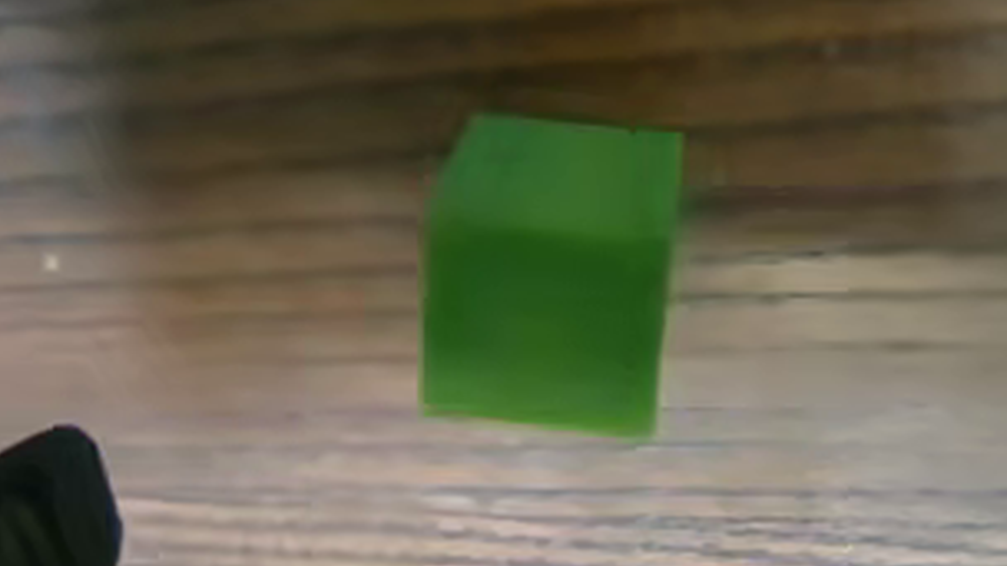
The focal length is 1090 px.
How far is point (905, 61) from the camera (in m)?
0.127
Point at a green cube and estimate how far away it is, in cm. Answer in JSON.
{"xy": [551, 273], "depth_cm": 11.0}
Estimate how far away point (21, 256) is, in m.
0.144
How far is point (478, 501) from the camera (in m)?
0.156
